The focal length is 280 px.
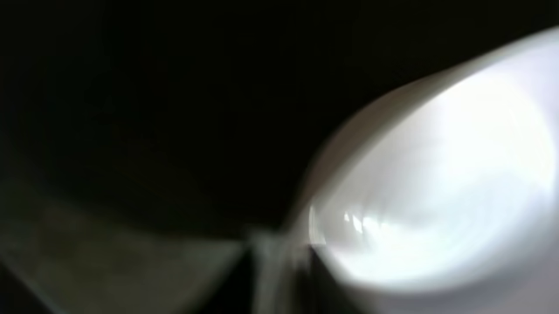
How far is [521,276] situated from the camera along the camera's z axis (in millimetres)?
120

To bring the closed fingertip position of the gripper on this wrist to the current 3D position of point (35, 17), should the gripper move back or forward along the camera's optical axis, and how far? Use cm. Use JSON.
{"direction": "back", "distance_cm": 1.8}

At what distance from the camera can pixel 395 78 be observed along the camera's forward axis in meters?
0.09

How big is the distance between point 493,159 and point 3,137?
16.5 cm

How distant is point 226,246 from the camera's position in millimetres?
105

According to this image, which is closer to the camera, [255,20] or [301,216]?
[255,20]

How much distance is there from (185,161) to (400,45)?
7.7cm

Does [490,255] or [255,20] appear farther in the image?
[490,255]

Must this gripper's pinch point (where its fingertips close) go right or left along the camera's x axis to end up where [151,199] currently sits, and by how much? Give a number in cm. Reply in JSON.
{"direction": "left", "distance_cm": 4.4}

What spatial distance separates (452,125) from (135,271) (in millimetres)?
126

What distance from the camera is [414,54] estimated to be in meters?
0.09

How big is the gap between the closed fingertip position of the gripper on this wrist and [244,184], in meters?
0.03

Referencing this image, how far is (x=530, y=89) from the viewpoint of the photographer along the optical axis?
0.09m

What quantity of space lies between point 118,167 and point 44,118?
2.6 centimetres

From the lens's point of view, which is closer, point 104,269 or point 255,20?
point 255,20

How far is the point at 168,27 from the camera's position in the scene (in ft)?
0.26

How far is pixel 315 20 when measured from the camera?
0.08 meters

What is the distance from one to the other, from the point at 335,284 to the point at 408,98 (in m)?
0.06

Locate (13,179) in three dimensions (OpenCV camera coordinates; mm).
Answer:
(-88, 7, 92)

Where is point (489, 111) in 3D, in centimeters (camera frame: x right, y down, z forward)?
(7.1, -1.6, 9.6)

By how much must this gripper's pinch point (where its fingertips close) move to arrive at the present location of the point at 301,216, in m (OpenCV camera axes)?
(0.008, -0.012, 0.008)

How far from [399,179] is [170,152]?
3.14 inches

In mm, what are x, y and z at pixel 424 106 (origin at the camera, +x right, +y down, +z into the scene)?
(48, -17, 95)

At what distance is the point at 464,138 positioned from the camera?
99mm

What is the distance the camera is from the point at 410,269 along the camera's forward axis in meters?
0.11
